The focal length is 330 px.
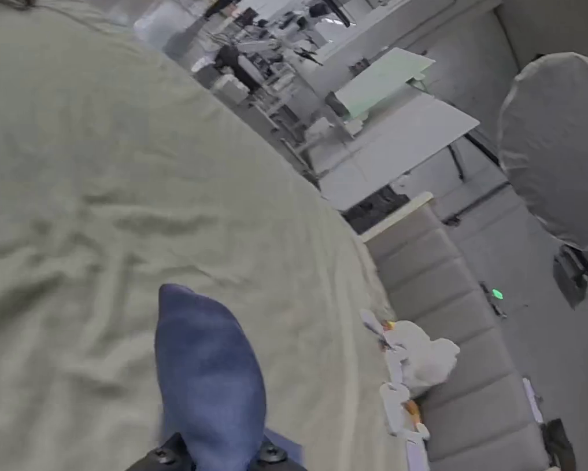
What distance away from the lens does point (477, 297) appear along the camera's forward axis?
101.4 centimetres

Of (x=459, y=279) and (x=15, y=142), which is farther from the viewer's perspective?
(x=459, y=279)

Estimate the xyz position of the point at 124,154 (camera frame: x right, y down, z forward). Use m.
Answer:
(-0.230, -0.123, 0.414)

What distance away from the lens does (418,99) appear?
3632 mm

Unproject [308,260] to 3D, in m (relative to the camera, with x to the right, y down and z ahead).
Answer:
(0.034, 0.057, 0.771)

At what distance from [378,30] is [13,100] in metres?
6.288

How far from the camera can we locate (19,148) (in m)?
0.259

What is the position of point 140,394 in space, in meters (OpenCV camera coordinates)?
(-0.128, 0.134, 0.233)

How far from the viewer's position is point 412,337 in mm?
930

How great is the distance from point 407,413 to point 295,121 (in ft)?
16.268

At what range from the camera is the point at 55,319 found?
0.205m

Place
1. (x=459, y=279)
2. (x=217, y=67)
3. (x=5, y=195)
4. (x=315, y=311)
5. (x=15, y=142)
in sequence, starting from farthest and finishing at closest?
(x=217, y=67), (x=459, y=279), (x=315, y=311), (x=15, y=142), (x=5, y=195)

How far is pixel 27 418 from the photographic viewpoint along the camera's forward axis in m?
0.142

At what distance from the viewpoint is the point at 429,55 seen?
5657mm

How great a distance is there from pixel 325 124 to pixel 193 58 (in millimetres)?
1974

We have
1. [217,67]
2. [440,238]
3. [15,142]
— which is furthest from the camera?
[217,67]

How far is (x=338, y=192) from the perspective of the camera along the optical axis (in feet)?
11.240

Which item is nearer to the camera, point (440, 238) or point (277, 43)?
point (440, 238)

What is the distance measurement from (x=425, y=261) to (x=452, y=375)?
0.451 m

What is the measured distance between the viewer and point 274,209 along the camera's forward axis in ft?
2.531

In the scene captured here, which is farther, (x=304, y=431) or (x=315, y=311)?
(x=315, y=311)

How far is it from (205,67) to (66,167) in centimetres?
382.4

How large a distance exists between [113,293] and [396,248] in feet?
4.018
